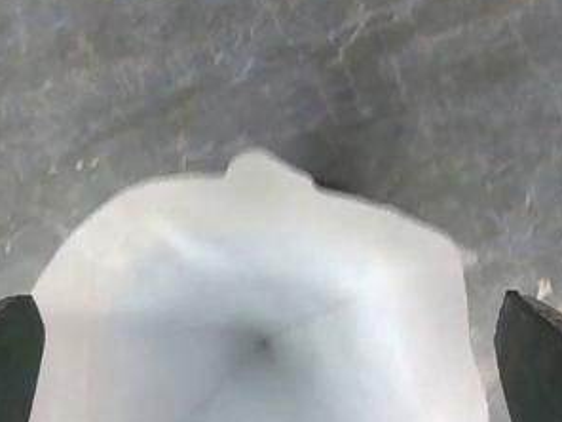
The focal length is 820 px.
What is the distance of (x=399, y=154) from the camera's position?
0.387 meters

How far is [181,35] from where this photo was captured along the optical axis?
39.0 cm

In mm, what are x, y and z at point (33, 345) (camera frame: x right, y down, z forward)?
(-44, 24, 145)

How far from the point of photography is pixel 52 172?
15.77 inches

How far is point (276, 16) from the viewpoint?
0.386 metres

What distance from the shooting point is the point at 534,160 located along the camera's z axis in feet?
1.254

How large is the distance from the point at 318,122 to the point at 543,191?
110 millimetres

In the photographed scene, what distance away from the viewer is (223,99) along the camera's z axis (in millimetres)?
391

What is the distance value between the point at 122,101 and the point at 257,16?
0.251ft

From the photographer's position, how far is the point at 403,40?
0.382 m

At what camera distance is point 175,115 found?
1.291 ft

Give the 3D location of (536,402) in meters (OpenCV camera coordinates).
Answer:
(0.040, 0.030, 0.128)

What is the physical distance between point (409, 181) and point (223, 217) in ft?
0.679

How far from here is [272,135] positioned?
15.38 inches

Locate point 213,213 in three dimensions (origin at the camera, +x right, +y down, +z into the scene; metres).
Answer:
(-0.016, 0.001, 0.195)

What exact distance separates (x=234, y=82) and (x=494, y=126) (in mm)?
124
